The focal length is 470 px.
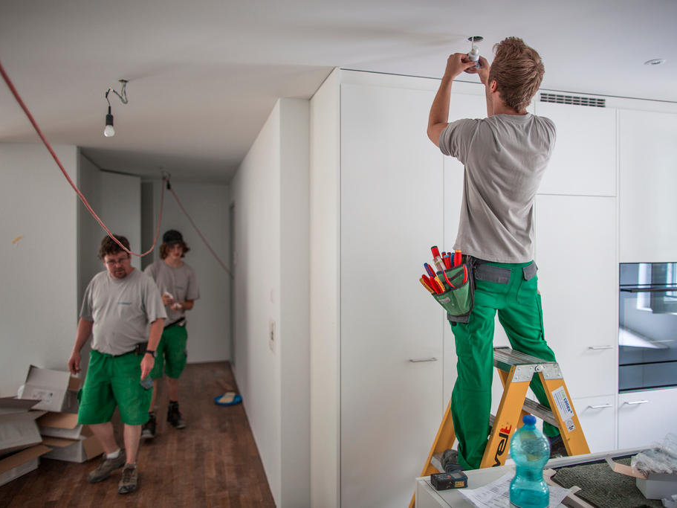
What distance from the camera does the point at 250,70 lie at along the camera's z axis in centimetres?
224

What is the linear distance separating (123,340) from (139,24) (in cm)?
203

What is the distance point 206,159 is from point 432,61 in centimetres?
304

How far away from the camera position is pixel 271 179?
292 cm

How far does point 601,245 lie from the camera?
101 inches

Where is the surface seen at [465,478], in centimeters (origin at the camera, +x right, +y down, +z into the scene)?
(37, 65, 134)

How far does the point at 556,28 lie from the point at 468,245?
3.13ft

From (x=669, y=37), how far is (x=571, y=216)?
93 cm

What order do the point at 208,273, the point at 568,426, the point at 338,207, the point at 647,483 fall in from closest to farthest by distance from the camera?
1. the point at 647,483
2. the point at 568,426
3. the point at 338,207
4. the point at 208,273

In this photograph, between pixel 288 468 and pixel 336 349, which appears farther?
pixel 288 468

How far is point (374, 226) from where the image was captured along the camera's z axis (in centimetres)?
223

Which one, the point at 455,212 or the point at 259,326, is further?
the point at 259,326

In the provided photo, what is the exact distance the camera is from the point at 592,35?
1.85 m

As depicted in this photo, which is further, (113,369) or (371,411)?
(113,369)

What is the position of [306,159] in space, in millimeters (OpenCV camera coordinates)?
(-183, -542, 2678)

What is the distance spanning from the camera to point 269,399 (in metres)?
3.03

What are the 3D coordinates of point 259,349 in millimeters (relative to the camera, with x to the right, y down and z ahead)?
(-586, 709, 3474)

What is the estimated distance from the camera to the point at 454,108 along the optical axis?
7.74 ft

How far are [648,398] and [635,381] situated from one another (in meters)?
0.13

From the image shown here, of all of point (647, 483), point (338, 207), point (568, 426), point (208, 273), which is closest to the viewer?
point (647, 483)

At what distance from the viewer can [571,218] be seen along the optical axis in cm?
251

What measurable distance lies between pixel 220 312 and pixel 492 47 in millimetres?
5266

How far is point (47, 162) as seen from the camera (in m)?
3.87
